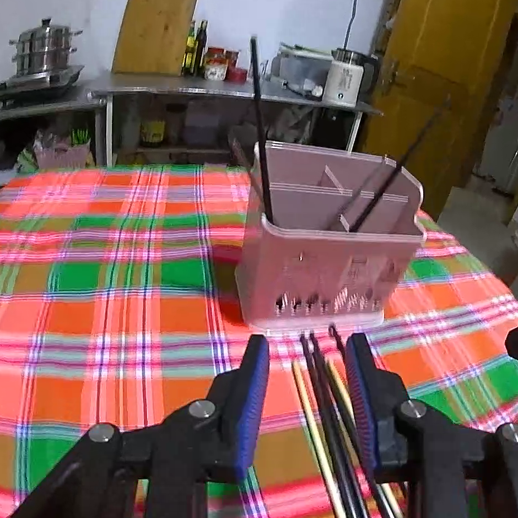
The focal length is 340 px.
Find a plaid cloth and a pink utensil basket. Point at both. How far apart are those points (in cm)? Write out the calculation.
Plaid cloth: at (85, 301), depth ≈ 26.1 cm
Pink utensil basket: at (302, 276), depth ≈ 27.2 cm
Difference in the image plane ≈ 20.0 cm
Depth difference = 27.2 - 26.1 = 1.1 cm
Straight-line distance = sqrt(difference in the image plane^2 + depth difference^2) = sqrt(20.0^2 + 1.1^2) = 20.0 cm
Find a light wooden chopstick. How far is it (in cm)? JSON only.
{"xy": [296, 368], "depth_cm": 27.3}
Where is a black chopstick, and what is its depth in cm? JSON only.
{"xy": [351, 493], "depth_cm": 19.1}
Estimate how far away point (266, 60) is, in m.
1.452
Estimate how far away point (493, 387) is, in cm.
29.1
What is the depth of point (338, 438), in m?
0.226
